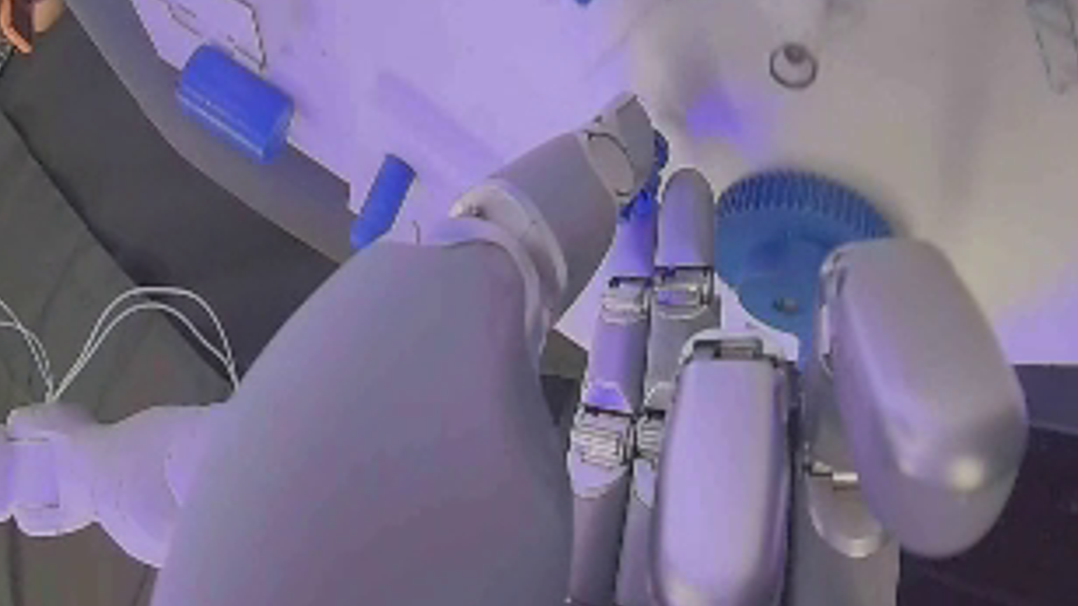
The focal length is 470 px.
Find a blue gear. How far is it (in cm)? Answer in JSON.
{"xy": [778, 229], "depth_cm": 11.9}
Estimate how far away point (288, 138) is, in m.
0.287
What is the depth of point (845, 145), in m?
0.099
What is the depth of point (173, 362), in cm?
109.7
